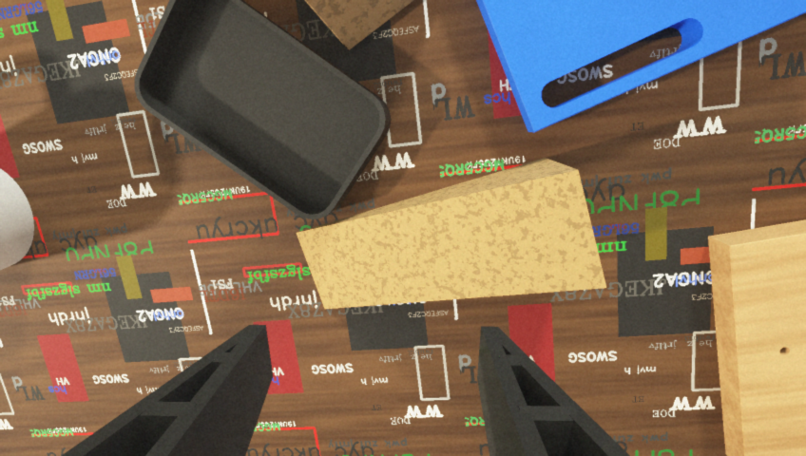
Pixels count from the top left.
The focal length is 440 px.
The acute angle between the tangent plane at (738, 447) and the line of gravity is 1 degree.
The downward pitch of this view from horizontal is 75 degrees.
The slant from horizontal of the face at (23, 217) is 83 degrees.
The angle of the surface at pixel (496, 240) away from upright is 66 degrees.
